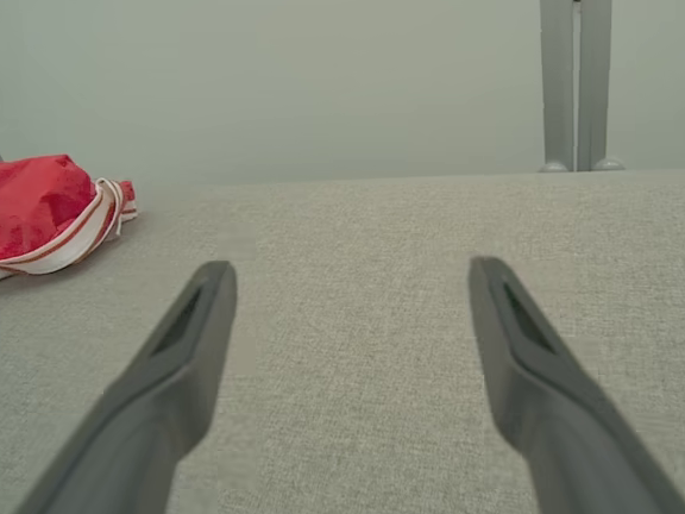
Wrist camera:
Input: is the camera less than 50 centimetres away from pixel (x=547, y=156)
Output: no
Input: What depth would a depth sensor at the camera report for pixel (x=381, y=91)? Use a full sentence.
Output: Relative to the camera, pixel (x=381, y=91) sits at a depth of 78.1 centimetres.
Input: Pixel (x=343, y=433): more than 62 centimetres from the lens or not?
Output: no
